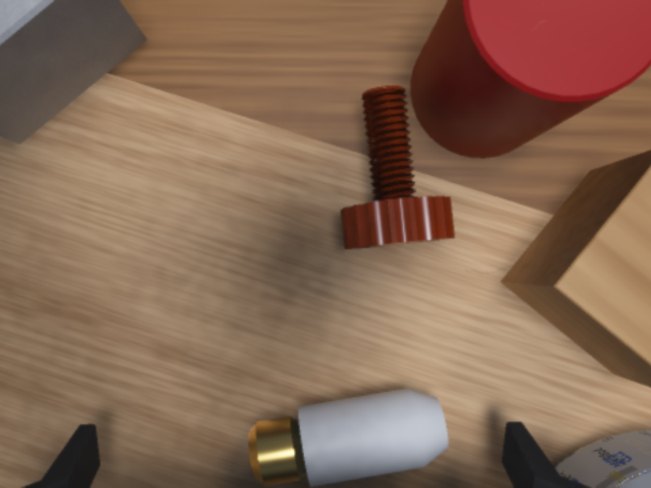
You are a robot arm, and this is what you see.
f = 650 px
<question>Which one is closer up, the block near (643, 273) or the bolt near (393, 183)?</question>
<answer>The block, I think.</answer>
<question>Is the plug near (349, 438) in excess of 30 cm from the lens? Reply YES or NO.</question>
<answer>NO</answer>
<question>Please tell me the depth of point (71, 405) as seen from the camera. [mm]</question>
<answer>It's 180 mm away.</answer>
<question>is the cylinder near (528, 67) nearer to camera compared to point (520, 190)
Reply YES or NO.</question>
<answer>YES</answer>
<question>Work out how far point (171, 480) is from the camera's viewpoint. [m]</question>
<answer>Close to 0.180 m.</answer>
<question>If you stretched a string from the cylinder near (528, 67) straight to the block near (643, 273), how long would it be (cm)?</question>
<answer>Just about 5.6 cm.</answer>
